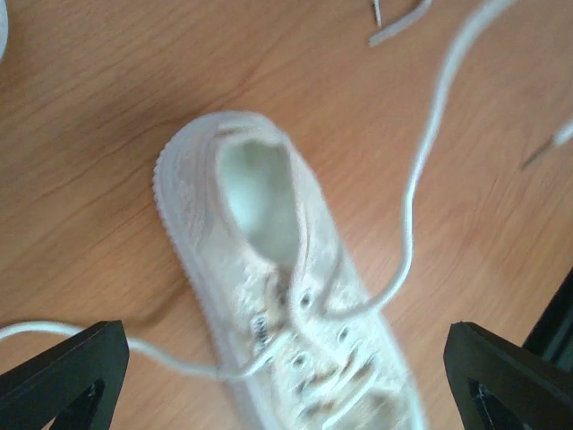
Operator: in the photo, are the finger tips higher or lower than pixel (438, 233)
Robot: Lower.
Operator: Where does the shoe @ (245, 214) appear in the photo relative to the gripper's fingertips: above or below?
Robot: Above.
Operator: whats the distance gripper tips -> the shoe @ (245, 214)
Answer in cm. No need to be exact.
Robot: 8 cm.
